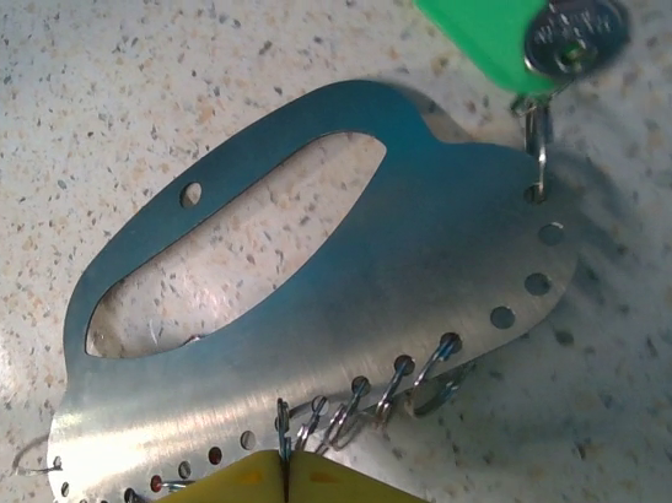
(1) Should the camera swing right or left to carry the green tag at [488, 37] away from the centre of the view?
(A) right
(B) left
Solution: B
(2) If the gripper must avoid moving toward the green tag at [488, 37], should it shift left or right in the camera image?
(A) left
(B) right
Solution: A
